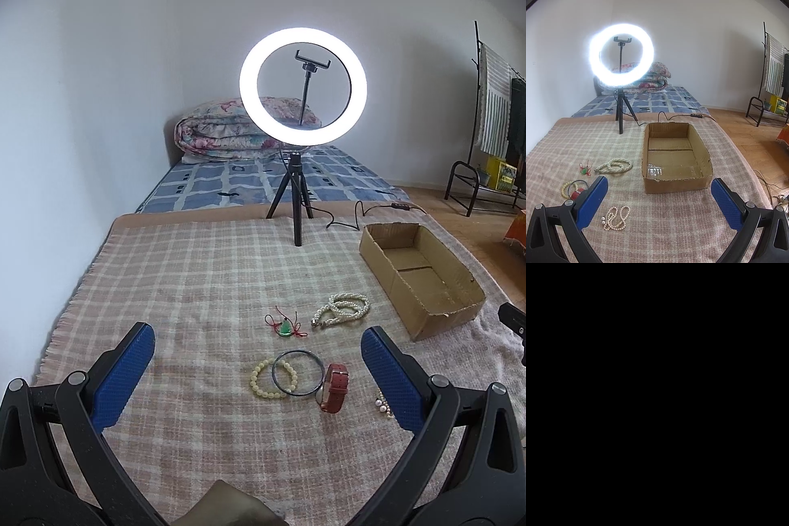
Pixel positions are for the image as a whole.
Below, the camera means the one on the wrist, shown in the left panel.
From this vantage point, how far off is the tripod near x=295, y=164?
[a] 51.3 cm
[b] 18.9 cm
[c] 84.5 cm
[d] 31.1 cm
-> [a] 51.3 cm
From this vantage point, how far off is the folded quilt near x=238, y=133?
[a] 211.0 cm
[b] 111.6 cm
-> [b] 111.6 cm
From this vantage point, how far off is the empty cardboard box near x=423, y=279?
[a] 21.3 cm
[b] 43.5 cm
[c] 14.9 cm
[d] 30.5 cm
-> [b] 43.5 cm
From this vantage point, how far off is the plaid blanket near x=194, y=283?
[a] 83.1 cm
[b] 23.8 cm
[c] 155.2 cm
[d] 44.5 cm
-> [d] 44.5 cm
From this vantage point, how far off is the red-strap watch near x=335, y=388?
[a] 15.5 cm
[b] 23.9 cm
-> [b] 23.9 cm
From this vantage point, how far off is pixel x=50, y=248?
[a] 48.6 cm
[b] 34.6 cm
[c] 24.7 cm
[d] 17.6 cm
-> [b] 34.6 cm
